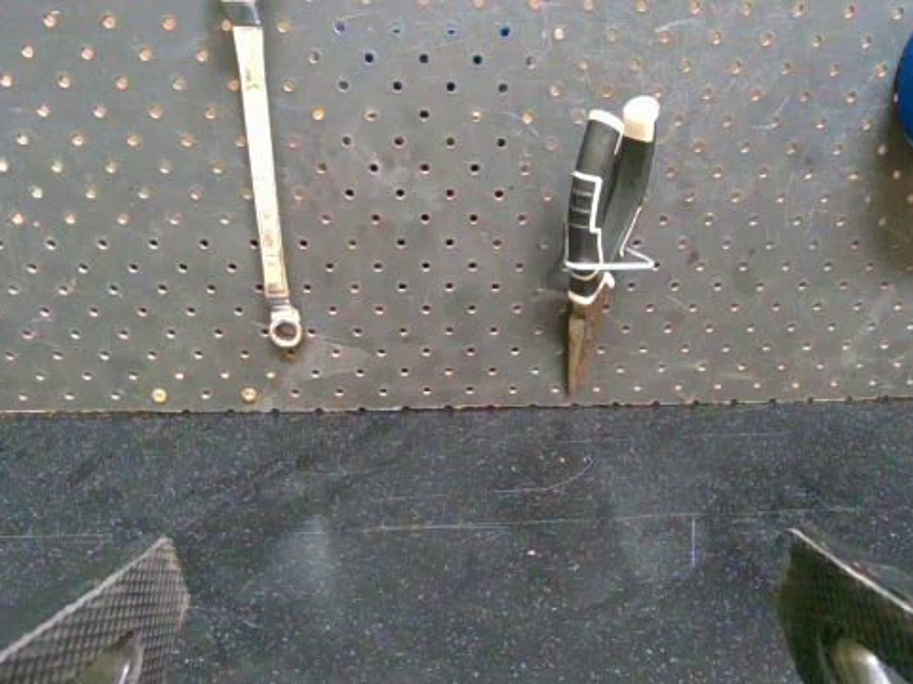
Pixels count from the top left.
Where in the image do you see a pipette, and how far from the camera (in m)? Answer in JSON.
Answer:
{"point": null, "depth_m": null}
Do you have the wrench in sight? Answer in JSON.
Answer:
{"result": true}
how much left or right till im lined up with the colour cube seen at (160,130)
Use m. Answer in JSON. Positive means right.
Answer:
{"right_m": null}
